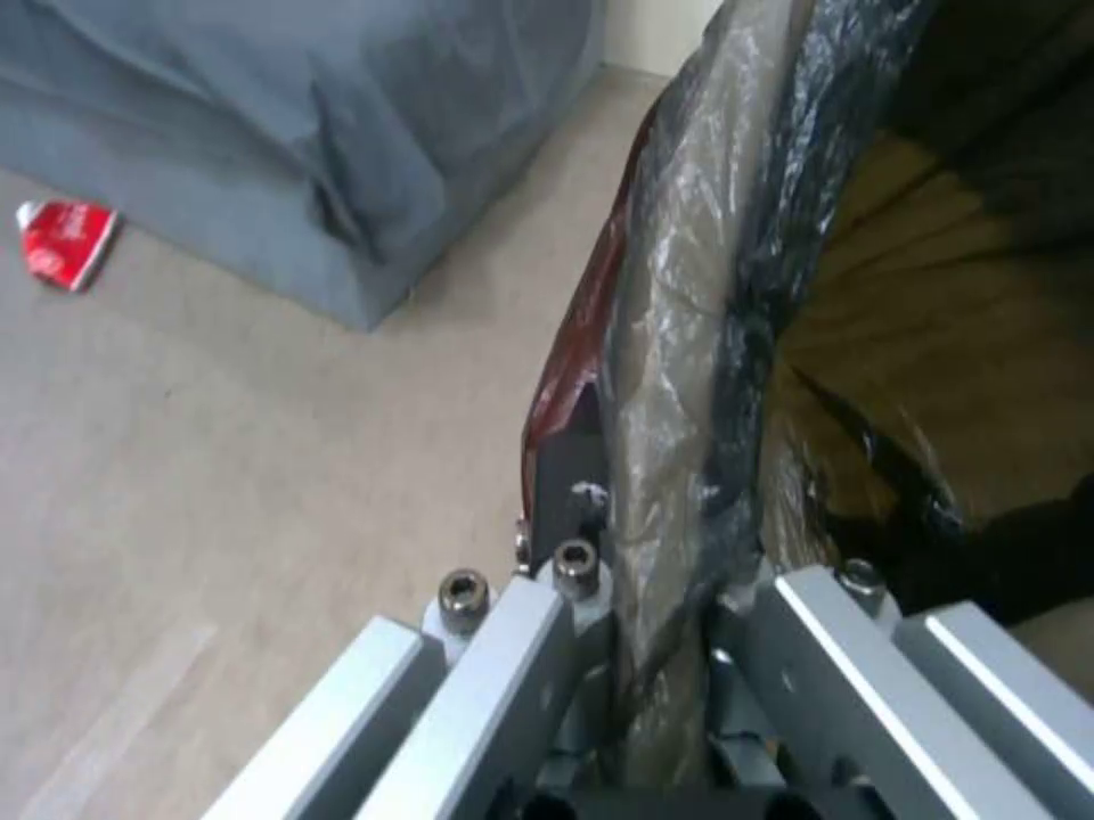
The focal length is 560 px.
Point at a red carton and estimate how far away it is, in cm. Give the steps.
Pixel: (66, 244)
Endpoints: (39, 279), (76, 201)
Size in pixels = sqrt((76 - 39)^2 + (279 - 201)^2) = 86 px
True size ≈ 13.1 cm
Depth = focal length * true size / size in pixels = 560 * 13.1 / 86 = 85.3 cm
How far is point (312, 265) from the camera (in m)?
0.735
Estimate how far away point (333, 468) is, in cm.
63.2
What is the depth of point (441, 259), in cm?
85.1
